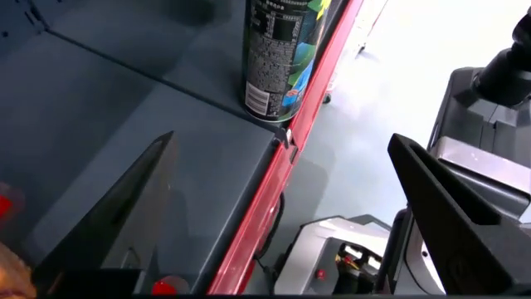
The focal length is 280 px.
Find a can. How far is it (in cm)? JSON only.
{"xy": [284, 22], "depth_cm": 18.9}
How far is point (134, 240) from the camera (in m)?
0.081
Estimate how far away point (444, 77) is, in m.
1.699
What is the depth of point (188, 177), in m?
0.246
